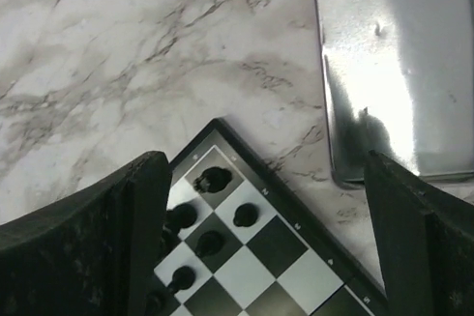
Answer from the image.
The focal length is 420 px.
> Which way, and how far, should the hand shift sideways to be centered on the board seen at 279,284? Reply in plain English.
Best guess: 5 mm to the right.
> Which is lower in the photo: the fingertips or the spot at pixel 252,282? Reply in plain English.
In the photo, the spot at pixel 252,282 appears lower than the fingertips.
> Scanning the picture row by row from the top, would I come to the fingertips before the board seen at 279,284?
Yes.
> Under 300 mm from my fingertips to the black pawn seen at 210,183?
yes
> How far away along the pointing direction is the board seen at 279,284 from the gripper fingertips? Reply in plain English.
Estimated 9 mm.
